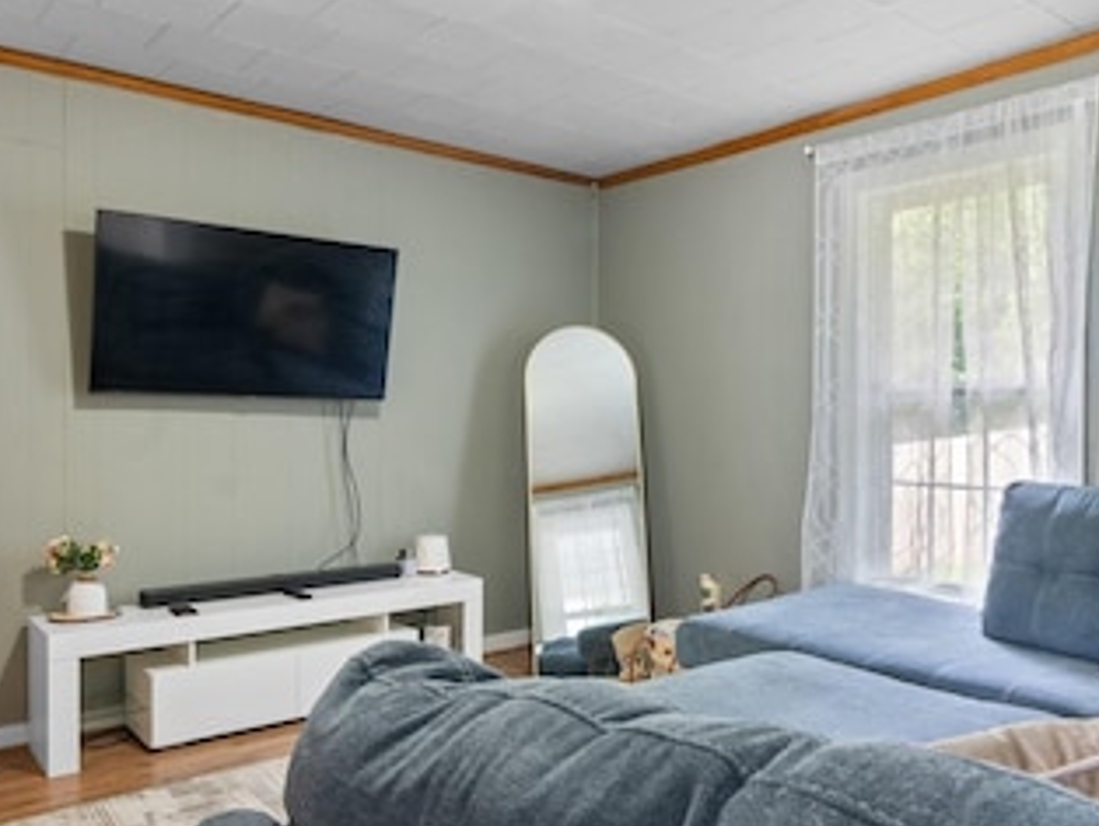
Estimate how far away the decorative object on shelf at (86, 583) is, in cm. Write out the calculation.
Opposite edges: (81, 538), (81, 621)
Actual span ≈ 29.9 cm
Apparent span = 621 - 538 = 83 px
Focal length ≈ 980 px
Depth = focal length * actual span / apparent span = 980 * 29.9 / 83 = 353.0 cm
